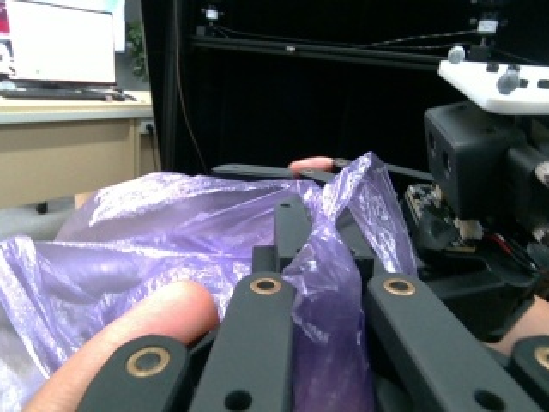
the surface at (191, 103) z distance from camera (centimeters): 151.3
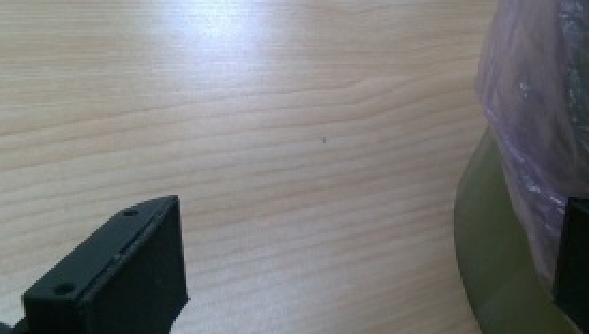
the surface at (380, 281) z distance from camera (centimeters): 14.5
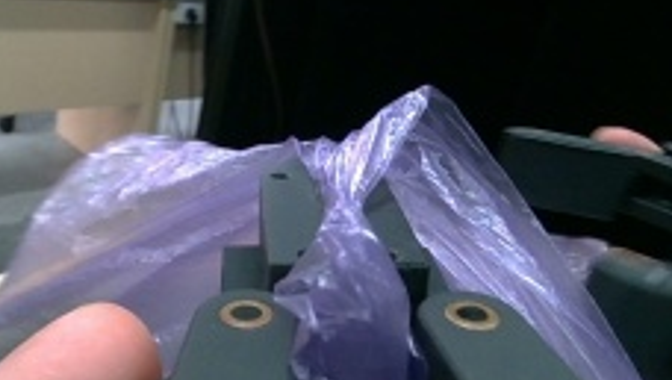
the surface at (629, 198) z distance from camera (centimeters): 20.9
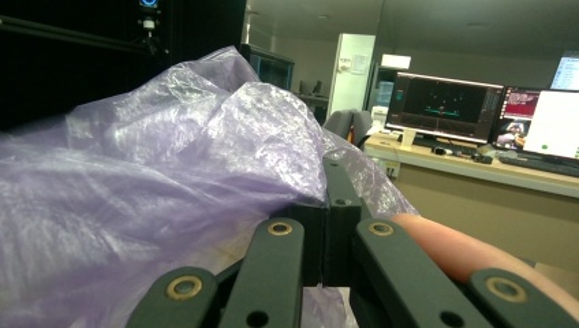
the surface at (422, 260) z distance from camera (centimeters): 6.2
